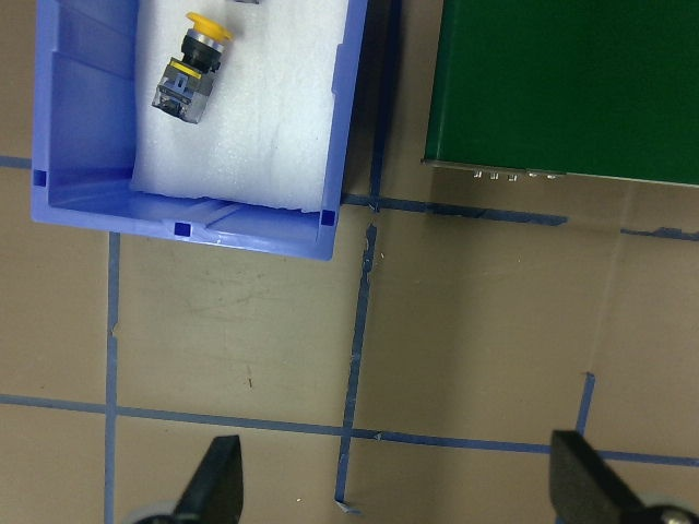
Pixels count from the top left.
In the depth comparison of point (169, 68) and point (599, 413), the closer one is point (169, 68).
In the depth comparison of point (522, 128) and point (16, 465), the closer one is point (522, 128).
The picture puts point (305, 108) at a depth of 426 millimetres.
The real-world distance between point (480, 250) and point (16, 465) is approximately 521 millimetres.
